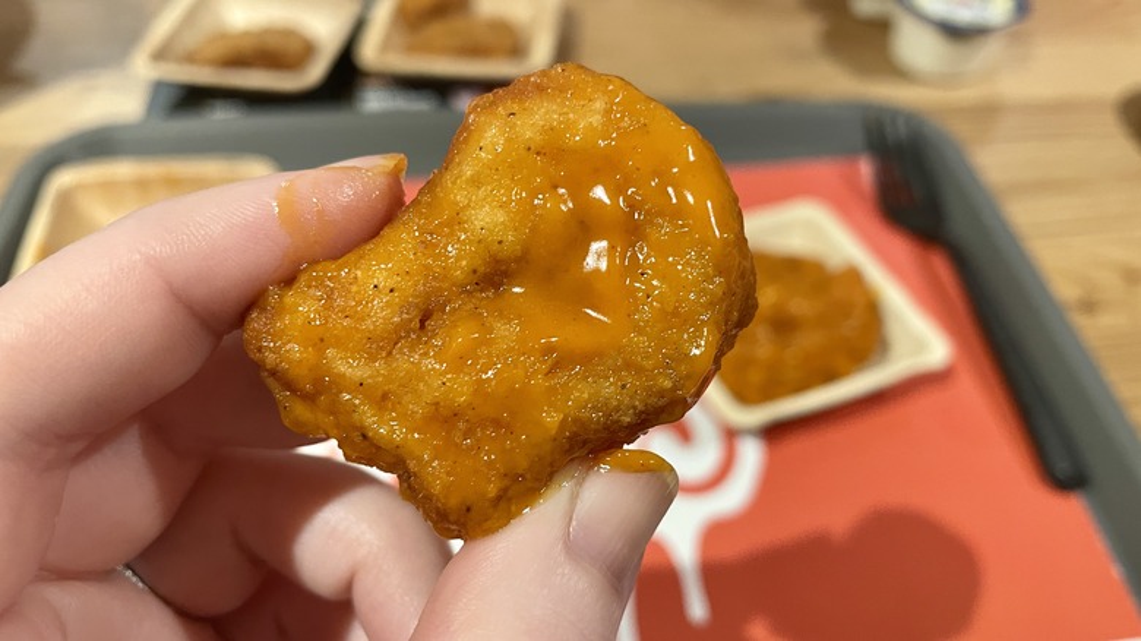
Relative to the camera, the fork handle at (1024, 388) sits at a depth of 37 cm.
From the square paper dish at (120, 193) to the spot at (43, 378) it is 17 cm.
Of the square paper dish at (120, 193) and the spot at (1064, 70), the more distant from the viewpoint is the spot at (1064, 70).
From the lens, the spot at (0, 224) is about 40 cm away.
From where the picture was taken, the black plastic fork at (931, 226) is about 42 cm away.
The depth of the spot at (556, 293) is 23 cm.
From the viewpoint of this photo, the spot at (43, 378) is 24 cm away.
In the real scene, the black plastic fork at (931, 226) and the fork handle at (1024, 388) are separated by 7 cm, point to point.
